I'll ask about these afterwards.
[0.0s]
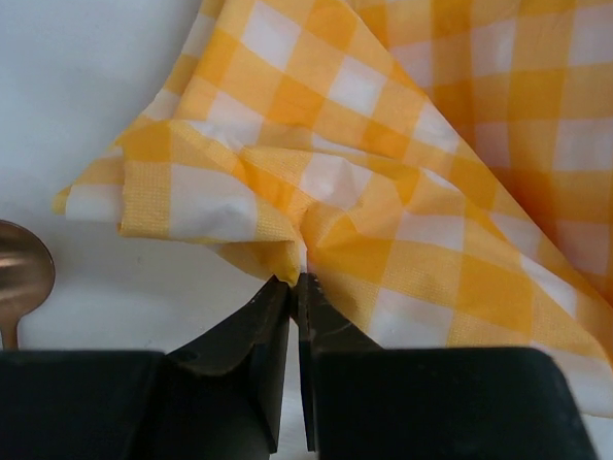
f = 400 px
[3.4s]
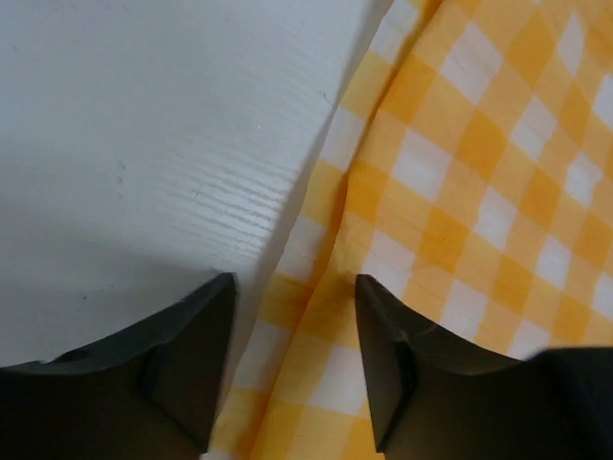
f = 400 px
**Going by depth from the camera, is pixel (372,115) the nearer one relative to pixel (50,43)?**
no

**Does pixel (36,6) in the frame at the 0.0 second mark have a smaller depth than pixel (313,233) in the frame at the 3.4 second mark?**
no

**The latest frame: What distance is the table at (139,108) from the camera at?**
141 mm

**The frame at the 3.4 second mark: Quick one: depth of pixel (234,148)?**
151 mm

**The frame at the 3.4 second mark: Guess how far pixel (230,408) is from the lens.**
144 mm

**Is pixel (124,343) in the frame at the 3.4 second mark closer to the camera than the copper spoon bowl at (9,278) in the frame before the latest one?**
yes

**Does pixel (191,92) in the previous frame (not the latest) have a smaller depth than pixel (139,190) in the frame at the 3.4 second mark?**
no

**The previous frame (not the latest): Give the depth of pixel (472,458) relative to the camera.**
28 mm

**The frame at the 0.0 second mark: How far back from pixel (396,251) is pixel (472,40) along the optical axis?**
56 mm

